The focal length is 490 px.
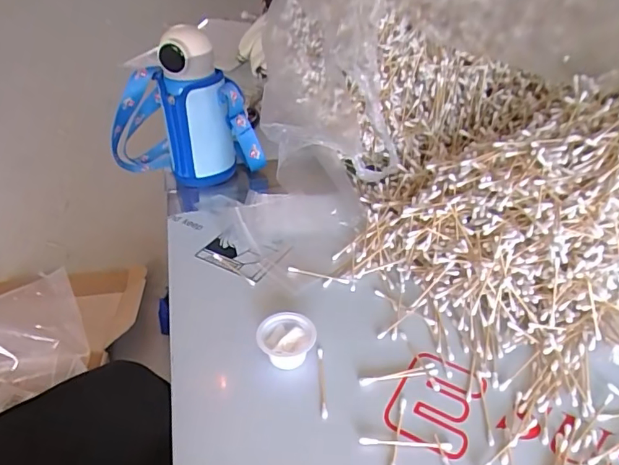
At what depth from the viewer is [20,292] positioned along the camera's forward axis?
1.016 meters

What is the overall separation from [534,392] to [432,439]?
0.348 ft

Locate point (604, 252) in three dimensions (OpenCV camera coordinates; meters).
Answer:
(0.276, 0.018, 0.460)

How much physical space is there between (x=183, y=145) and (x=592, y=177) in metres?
0.499

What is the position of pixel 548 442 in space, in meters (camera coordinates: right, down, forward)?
(0.194, 0.170, 0.399)

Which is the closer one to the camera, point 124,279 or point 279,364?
point 279,364

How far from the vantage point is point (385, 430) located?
409 mm

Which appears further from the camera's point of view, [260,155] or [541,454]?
[260,155]

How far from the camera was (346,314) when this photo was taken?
509 mm

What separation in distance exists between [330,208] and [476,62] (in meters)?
0.270

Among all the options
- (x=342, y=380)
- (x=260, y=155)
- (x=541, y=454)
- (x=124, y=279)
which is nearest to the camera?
(x=541, y=454)

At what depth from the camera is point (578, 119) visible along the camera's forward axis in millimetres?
497

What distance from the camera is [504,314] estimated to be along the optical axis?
48.9cm

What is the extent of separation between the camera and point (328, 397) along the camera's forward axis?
1.426 feet

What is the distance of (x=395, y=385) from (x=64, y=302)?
83.4 cm

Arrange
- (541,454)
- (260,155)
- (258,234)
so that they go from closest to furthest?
(541,454) → (258,234) → (260,155)

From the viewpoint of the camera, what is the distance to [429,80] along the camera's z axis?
2.128 feet

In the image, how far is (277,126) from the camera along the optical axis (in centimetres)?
62.9

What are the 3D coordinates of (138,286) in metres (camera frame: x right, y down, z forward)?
(-0.411, 0.129, 1.185)

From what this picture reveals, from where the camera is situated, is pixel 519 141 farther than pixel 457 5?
No

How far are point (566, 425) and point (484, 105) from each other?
0.409 m

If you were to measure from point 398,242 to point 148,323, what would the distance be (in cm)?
78.4

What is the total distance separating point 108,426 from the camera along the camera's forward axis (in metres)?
0.409
